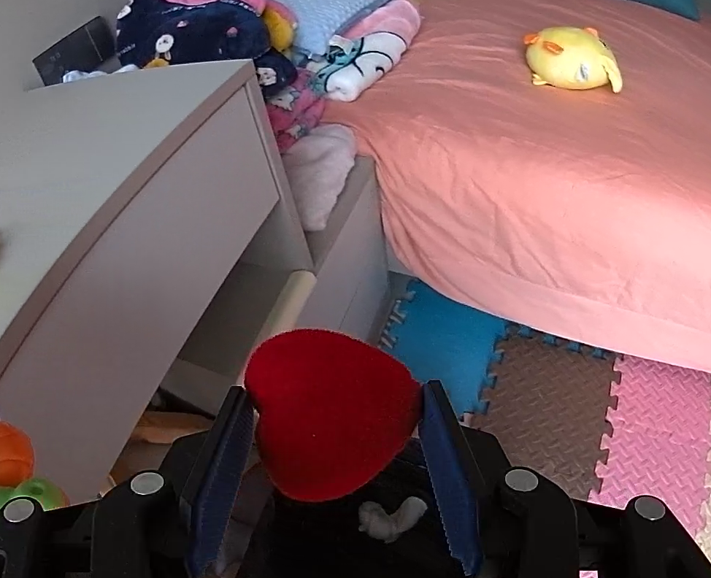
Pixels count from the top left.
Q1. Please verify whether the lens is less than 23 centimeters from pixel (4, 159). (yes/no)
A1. No.

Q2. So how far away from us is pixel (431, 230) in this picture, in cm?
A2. Looks like 84.3 centimeters.

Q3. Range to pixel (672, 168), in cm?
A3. About 62.0 centimeters.

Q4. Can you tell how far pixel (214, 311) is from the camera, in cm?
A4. 60.7 centimeters from the camera.

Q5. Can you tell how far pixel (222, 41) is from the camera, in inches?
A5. The camera is 22.4 inches from pixel (222, 41).

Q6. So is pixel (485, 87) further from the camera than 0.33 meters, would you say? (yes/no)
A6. Yes.

